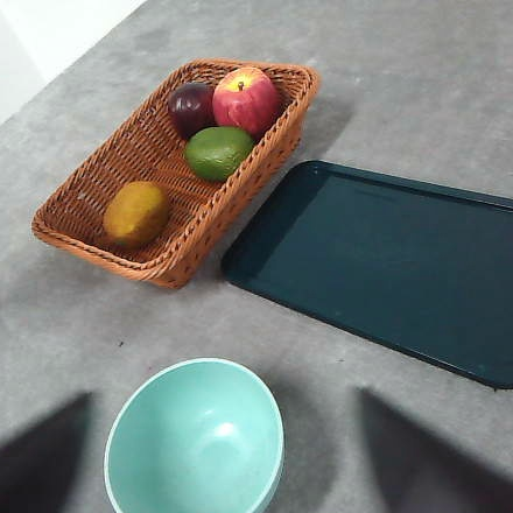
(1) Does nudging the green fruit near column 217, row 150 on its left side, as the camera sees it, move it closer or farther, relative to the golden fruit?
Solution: farther
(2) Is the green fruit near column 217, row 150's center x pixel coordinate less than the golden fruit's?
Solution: no
